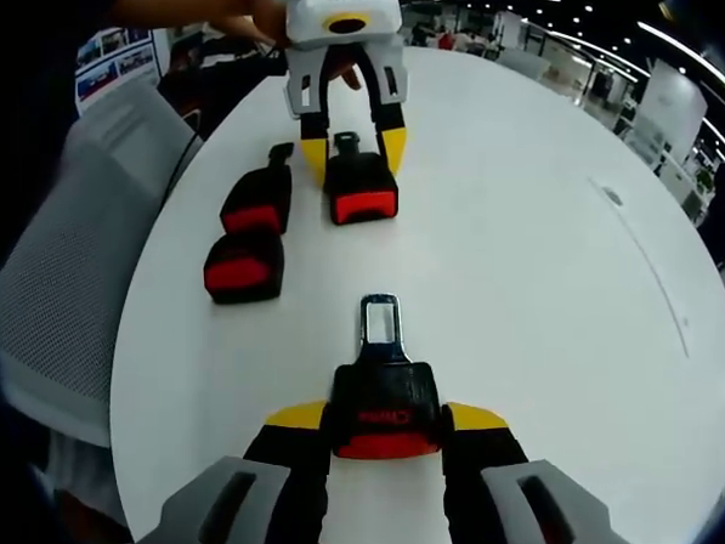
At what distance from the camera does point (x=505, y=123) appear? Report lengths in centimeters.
Roughly 33.2 cm.

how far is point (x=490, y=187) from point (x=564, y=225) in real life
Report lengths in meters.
0.088 m

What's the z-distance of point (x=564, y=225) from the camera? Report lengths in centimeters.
Roughly 19.8 cm.

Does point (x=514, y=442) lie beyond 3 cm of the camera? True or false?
true

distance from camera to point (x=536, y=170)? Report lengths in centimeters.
The depth is 25.1 cm.

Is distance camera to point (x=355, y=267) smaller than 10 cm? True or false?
false

